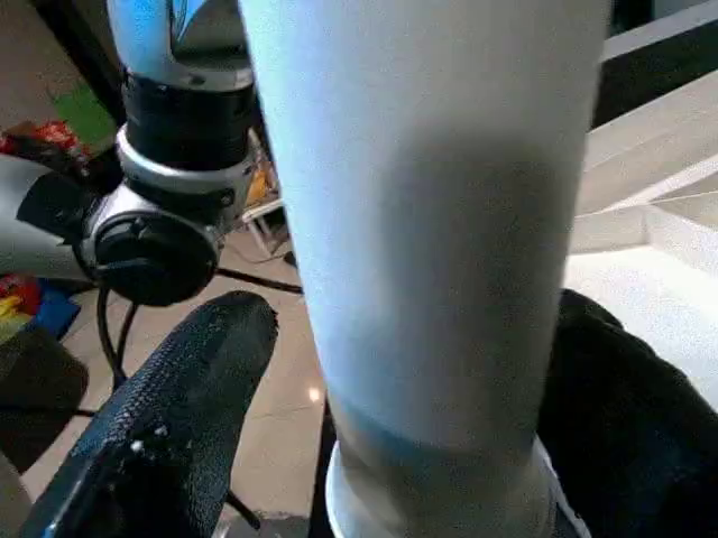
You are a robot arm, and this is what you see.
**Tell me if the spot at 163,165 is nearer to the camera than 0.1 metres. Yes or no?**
no

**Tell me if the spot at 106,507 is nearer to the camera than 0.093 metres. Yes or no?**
yes

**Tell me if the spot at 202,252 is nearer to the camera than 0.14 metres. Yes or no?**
no

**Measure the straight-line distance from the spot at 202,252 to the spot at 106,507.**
~21 centimetres

